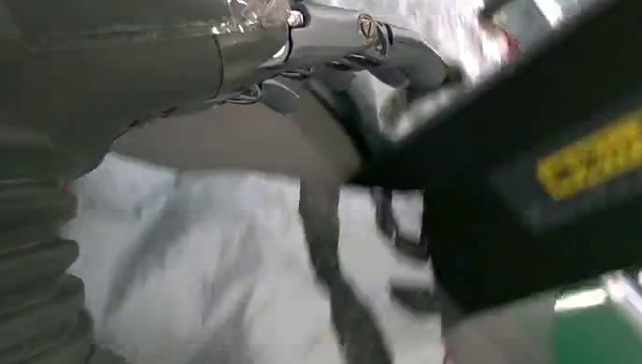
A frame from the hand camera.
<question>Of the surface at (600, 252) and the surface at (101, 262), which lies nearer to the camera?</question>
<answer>The surface at (101, 262)</answer>
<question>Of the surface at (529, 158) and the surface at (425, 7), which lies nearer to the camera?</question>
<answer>The surface at (529, 158)</answer>
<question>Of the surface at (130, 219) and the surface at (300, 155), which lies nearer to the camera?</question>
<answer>The surface at (130, 219)</answer>
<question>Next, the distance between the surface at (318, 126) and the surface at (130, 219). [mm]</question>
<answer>156 millimeters</answer>
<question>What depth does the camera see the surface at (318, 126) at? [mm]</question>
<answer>303 millimeters</answer>
